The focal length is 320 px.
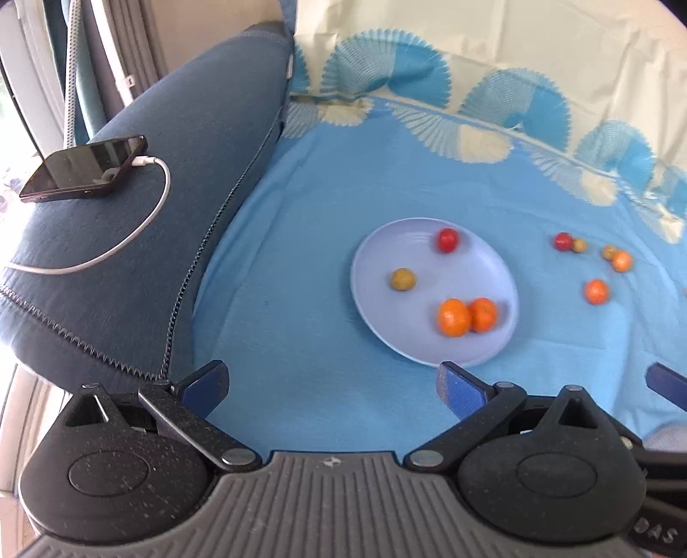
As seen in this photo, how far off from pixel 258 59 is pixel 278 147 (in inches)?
6.71

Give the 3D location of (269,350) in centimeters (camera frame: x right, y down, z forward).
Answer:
(-6.7, 6.5, 31.6)

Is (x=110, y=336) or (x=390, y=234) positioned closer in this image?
(x=110, y=336)

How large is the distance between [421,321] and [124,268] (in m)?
0.29

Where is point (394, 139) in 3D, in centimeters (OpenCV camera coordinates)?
(10.2, -25.5, 50.5)

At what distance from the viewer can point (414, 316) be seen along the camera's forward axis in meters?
0.34

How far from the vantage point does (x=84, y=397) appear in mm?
71

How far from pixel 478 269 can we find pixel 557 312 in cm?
13.1

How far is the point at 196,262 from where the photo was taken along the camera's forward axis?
32.8cm

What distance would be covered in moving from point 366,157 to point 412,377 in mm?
346

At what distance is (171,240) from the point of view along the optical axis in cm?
27.9

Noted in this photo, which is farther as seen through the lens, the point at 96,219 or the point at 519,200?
the point at 519,200

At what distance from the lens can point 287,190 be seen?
0.43 meters

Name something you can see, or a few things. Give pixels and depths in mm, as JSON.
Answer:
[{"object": "phone", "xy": [84, 168], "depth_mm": 218}, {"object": "dark armrest", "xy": [163, 241], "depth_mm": 266}]

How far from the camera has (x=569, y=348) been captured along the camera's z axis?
0.32m

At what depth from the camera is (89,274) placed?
0.19 meters

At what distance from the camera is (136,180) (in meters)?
0.23
